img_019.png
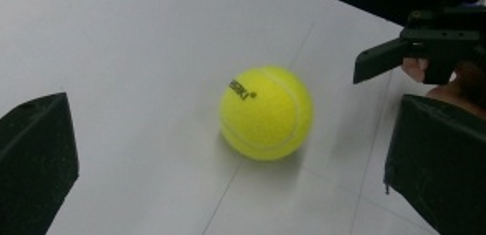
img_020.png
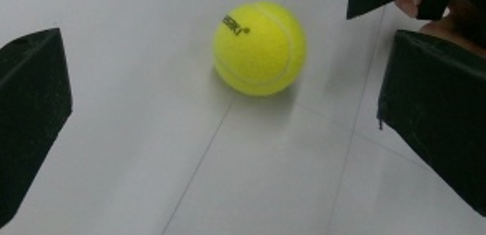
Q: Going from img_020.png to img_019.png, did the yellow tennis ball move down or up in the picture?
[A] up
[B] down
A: [B]
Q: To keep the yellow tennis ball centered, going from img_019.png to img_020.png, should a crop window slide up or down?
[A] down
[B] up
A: [B]
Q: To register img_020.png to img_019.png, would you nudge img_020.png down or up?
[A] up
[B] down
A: [B]
